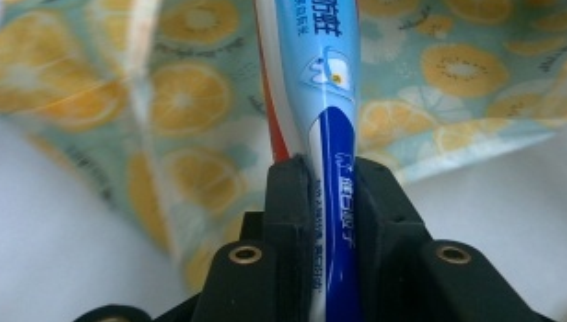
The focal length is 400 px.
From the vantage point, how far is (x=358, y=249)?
0.084 meters

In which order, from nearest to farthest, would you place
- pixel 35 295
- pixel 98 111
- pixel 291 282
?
pixel 291 282 → pixel 35 295 → pixel 98 111

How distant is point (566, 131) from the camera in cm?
21.9

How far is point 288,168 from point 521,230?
5.93 inches

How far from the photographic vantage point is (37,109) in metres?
0.187

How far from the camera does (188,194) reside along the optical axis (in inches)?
7.23

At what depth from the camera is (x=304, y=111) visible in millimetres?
100

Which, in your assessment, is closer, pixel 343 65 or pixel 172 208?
pixel 343 65

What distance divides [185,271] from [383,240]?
11.8 centimetres

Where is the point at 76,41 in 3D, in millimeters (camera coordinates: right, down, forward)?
(-106, -61, 205)

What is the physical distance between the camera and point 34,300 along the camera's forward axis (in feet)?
0.546

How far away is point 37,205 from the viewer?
185 mm

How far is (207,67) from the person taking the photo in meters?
0.221

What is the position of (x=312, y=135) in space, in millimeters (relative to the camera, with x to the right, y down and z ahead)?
(7, -6, 97)

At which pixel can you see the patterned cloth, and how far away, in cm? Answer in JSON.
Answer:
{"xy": [488, 56], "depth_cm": 23.7}

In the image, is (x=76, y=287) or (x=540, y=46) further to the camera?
(x=540, y=46)

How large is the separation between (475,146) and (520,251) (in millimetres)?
55

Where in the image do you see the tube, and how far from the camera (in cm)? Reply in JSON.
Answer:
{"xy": [317, 111], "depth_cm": 9.8}

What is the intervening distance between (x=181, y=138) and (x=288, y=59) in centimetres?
10.3
